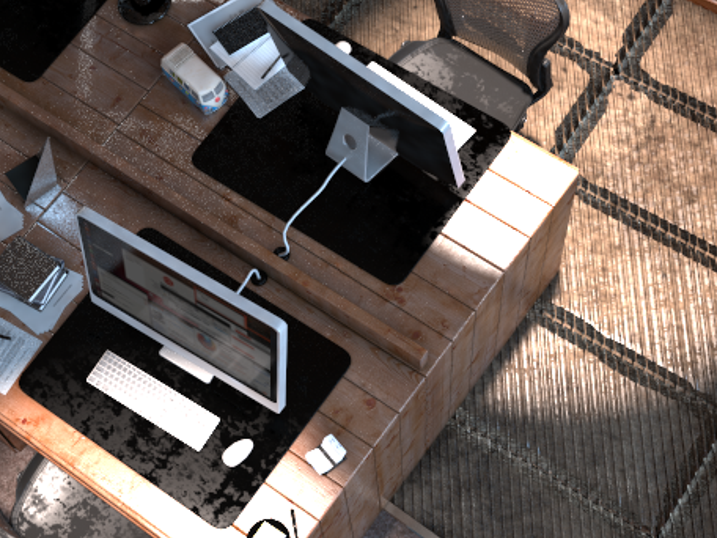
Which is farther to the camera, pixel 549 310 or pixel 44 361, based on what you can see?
pixel 549 310

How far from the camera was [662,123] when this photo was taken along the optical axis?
18.0ft

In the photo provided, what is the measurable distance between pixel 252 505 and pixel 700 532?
5.34 feet

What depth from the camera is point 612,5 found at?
5.72 m

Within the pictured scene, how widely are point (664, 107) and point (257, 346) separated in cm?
231

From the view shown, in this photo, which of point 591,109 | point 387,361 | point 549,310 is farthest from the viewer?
point 591,109

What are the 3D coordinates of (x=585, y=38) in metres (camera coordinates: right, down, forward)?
(0.89, -0.91, 5.66)

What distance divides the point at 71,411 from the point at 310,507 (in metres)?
0.81

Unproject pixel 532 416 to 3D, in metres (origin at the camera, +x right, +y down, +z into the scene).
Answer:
(0.61, 0.52, 5.00)

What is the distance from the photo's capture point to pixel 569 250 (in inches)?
207

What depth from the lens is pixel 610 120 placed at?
5500 mm

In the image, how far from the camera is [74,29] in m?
4.89

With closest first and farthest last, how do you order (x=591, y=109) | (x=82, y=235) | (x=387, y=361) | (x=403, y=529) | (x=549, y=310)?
(x=82, y=235)
(x=387, y=361)
(x=403, y=529)
(x=549, y=310)
(x=591, y=109)

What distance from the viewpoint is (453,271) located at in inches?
175

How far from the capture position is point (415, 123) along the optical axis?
13.4ft

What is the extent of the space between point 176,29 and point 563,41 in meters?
1.64

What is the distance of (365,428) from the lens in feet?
13.9

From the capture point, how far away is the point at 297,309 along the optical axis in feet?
14.5

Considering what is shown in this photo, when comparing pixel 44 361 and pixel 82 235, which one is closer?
pixel 82 235

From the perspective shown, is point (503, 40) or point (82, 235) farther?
point (503, 40)

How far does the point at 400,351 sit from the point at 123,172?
1097 mm

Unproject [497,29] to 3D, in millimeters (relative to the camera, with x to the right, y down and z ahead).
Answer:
(472, -818, 4883)

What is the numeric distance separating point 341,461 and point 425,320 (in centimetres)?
53
